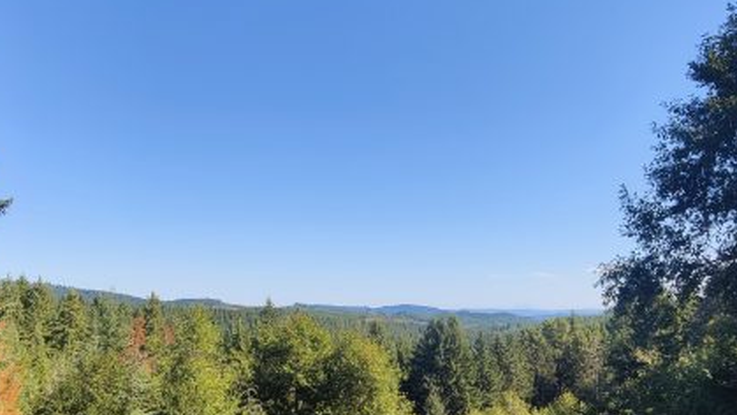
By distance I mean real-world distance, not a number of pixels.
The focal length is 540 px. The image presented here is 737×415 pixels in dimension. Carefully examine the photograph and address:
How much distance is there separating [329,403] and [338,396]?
62 cm

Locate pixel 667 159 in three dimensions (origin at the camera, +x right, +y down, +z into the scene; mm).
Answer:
(6729, -1000, 12341)

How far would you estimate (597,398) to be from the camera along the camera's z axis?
552 inches

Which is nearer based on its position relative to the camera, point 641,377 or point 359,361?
point 641,377

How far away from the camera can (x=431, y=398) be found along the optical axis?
153 ft

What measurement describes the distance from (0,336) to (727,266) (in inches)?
615

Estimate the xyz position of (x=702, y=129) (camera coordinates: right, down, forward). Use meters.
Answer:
(6.88, -1.52, 11.37)

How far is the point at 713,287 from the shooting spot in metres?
11.4

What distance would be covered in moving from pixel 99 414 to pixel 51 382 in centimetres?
913

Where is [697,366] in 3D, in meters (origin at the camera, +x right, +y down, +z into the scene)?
(7.11, 3.48, 11.28)

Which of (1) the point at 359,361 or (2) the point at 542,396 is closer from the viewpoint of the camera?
(1) the point at 359,361

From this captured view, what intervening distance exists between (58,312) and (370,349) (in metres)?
54.3

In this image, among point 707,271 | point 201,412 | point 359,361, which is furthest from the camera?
point 359,361

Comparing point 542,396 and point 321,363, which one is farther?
point 542,396

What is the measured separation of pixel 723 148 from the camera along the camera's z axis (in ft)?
36.6

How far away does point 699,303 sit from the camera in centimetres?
1197

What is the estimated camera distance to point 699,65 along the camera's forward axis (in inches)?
484

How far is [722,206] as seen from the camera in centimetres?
1124

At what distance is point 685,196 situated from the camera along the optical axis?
11.9m

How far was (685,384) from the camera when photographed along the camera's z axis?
1080 cm

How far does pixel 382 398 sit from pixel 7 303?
17675 mm

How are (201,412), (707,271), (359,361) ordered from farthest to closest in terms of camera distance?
(359,361) > (201,412) > (707,271)

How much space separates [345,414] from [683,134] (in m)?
18.7
